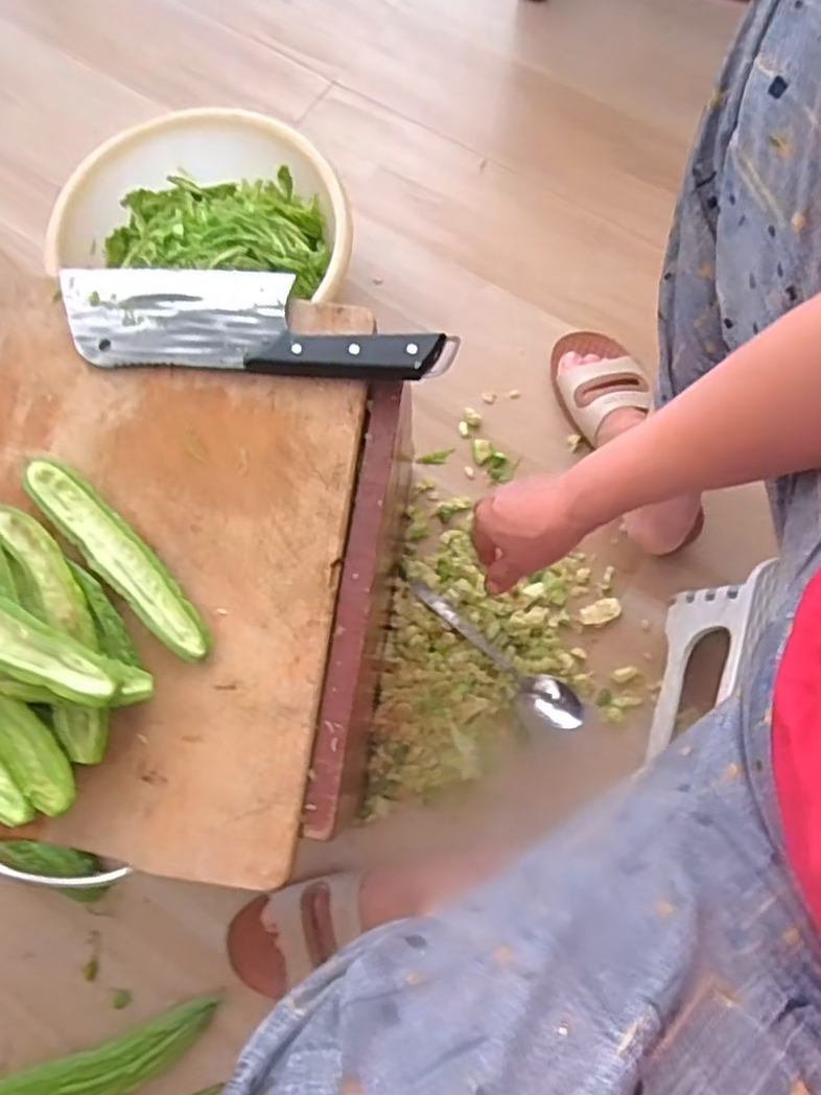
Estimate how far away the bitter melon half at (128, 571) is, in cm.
48.3
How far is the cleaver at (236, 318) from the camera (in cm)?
52.6
